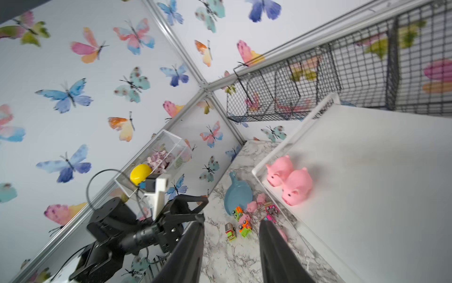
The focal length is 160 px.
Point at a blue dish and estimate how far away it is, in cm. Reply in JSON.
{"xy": [239, 193], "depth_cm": 73.2}
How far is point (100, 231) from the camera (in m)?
0.31
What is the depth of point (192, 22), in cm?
62.3
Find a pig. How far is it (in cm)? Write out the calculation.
Position in the image: (297, 185)
Endpoints: (283, 200), (309, 175)
Span in pixels = sqrt((309 - 283)^2 + (200 - 175)^2) = 36 px
Physical span ≈ 4.7 cm
Distance = focal length * physical span / span in pixels = 160 * 4.7 / 36 = 20.9 cm
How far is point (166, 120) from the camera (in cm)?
77.9
